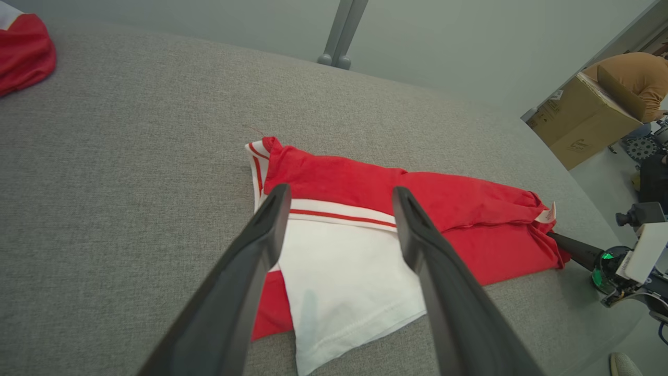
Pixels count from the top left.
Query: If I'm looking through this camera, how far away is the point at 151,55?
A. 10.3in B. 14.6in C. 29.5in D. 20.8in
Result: A. 10.3in
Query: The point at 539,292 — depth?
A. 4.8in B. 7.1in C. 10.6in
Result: C. 10.6in
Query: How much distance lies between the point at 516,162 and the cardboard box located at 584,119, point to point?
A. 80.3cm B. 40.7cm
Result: A. 80.3cm
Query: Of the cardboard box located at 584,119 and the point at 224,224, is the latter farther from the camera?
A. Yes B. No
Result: B. No
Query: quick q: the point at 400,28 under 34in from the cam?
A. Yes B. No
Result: A. Yes
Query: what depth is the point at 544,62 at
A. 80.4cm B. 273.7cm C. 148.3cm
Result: A. 80.4cm
